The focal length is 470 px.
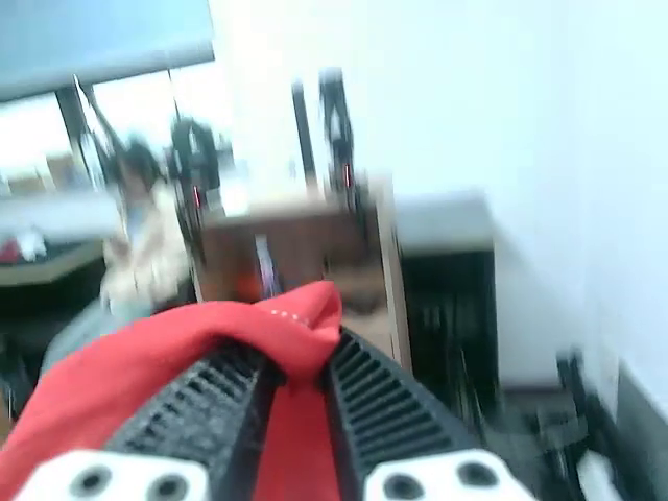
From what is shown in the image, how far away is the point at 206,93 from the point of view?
1.59 meters

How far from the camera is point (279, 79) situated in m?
1.20

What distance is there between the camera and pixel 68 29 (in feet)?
5.61

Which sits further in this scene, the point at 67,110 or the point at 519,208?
the point at 67,110

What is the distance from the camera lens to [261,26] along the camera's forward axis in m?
1.17

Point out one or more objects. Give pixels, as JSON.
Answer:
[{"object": "red shirt", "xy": [157, 365]}]

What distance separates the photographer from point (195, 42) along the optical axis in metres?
1.58

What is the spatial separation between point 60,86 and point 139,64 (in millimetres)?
369

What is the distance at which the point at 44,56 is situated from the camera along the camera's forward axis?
177.3cm

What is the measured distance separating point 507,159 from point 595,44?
1.064 ft

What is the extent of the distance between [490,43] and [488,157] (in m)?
0.25

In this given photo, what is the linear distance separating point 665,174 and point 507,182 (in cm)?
47.4

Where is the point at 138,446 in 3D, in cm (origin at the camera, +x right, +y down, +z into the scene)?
(-3.3, 3.5, 8.3)

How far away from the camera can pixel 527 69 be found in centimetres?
103.7

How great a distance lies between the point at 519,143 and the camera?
3.604ft

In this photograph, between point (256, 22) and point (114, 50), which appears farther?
point (114, 50)

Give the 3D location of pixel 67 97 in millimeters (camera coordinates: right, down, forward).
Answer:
(-987, -556, 1801)
